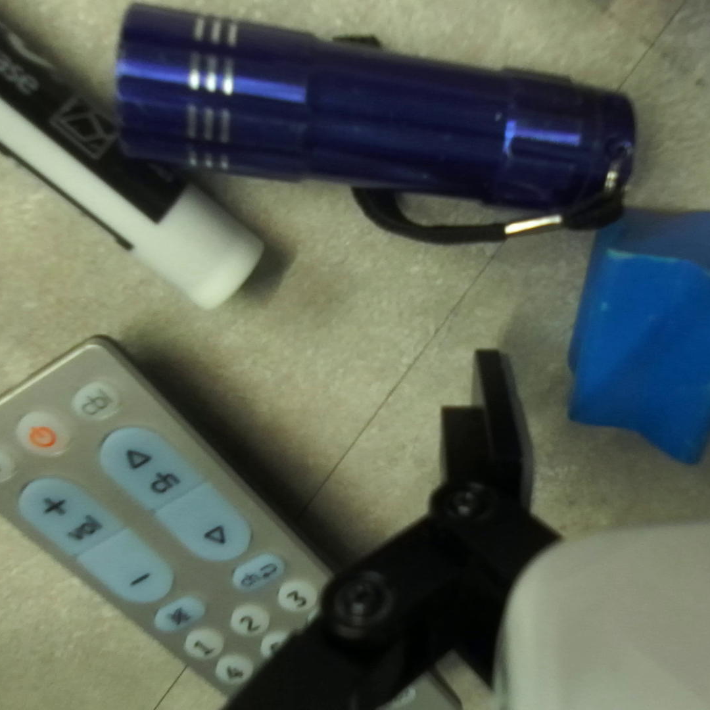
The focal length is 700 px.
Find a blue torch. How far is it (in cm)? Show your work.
Location: (413, 125)
Edges: (116, 82), (625, 187)
Apparent span = √((625 − 116)² + (187 − 82)²) = 520 px
Actual span ≈ 8.5 cm
Distance = focal length × actual span / apparent span = 700 × 8.5 / 520 = 11.4 cm
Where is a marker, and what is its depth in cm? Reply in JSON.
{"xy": [52, 125], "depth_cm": 11.7}
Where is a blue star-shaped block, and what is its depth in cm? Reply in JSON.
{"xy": [669, 330], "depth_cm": 13.2}
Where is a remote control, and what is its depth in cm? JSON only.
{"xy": [156, 488], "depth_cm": 15.4}
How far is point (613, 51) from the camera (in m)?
0.137
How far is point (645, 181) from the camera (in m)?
0.152
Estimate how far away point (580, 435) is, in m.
0.188
